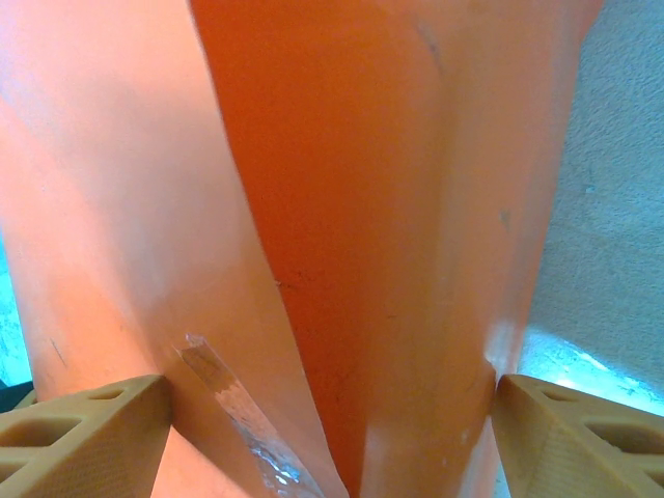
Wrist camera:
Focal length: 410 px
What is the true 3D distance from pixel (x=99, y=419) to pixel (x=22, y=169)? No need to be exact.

64mm

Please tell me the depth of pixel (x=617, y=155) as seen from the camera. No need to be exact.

91mm

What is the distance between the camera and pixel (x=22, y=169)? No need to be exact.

96mm

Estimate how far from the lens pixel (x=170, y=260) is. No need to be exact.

69mm

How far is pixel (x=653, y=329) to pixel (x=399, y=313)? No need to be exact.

73mm

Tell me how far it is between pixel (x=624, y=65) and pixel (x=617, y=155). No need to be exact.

19mm

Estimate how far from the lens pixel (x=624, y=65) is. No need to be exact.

87mm

